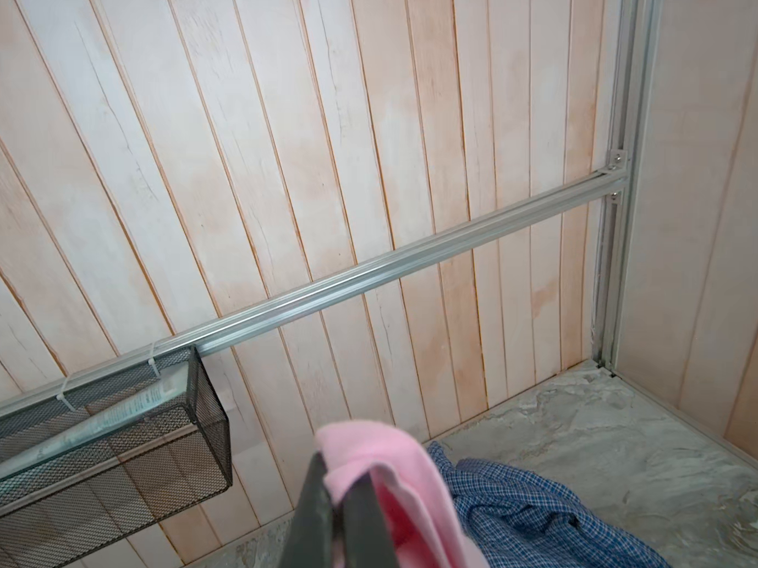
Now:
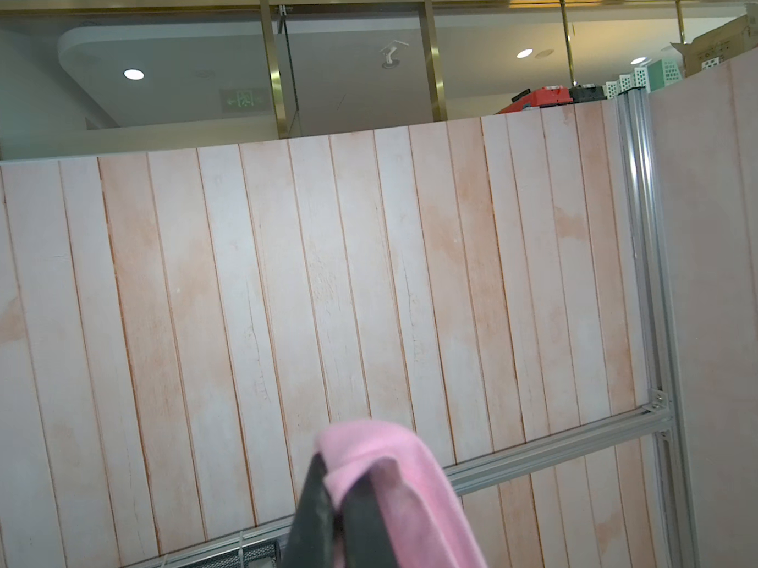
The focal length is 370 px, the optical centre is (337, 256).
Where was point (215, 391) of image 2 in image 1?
[76, 191]
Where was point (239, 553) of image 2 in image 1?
[149, 362]
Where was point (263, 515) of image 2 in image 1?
[180, 324]
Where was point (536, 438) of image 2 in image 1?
[481, 215]
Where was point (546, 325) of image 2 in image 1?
[504, 79]
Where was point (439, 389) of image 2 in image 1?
[373, 169]
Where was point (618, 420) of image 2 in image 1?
[570, 187]
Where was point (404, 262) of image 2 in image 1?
out of view
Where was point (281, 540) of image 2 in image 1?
[199, 343]
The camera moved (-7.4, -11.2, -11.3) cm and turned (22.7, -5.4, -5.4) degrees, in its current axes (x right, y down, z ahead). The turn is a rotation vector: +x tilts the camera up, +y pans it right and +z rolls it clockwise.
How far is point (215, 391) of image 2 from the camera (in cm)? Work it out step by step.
Same point in image 1: (76, 191)
Lens distortion: small, but non-square pixels can throw off triangulation
Estimated depth ≈ 56.7 cm
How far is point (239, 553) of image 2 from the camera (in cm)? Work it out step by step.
Same point in image 1: (149, 362)
Lens distortion: small, but non-square pixels can throw off triangulation
Estimated depth ≈ 51.7 cm
